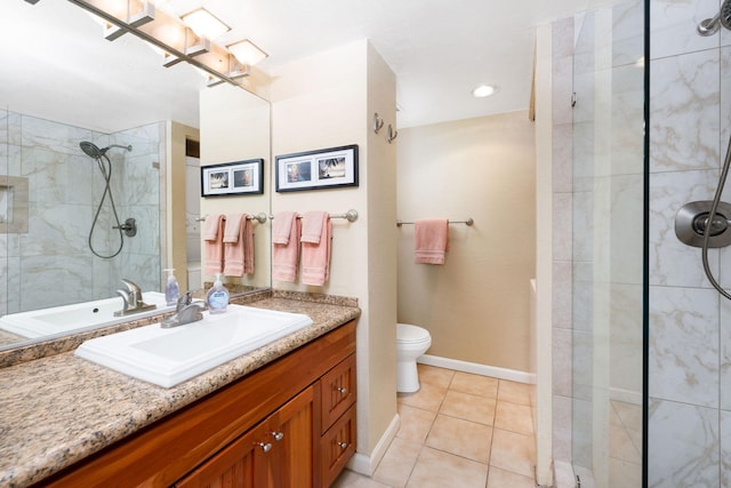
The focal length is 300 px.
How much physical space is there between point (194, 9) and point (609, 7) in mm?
1649

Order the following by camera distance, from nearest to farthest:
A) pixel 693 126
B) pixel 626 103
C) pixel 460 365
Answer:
pixel 626 103 → pixel 693 126 → pixel 460 365

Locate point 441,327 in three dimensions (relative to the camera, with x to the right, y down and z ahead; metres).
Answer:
(0.67, 0.73, 2.66)

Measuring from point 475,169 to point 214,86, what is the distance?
6.31ft

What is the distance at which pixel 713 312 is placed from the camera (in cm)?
106

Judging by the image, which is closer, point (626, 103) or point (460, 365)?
point (626, 103)

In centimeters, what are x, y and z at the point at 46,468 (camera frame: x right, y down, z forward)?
(-51, 36, 49)

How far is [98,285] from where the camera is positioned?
1092mm

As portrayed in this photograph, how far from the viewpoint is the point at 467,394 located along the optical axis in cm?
223

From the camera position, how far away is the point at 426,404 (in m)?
2.12

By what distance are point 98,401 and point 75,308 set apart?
0.56m

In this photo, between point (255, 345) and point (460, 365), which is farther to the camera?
point (460, 365)

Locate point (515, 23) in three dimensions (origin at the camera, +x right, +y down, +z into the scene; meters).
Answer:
(0.70, -1.03, 1.42)

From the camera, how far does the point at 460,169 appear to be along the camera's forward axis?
8.30 feet

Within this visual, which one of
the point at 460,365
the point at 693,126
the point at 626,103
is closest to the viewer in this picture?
the point at 626,103

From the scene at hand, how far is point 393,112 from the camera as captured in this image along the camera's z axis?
1803mm

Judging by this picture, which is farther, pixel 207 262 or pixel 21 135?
pixel 207 262

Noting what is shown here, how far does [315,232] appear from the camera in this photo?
5.04 ft

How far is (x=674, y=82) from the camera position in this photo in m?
1.08

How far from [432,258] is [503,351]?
0.93 meters

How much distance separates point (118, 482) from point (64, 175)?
96 cm

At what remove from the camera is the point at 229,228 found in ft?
5.37

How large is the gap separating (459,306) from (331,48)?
6.85ft
